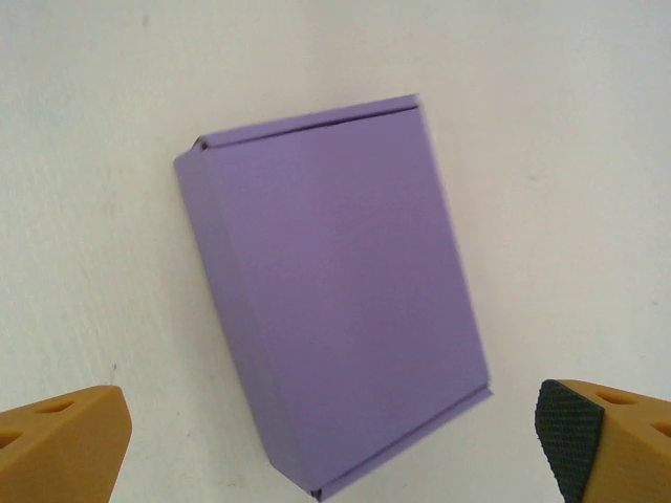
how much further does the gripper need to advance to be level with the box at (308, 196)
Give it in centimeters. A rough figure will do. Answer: about 8 centimeters
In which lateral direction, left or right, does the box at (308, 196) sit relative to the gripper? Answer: left
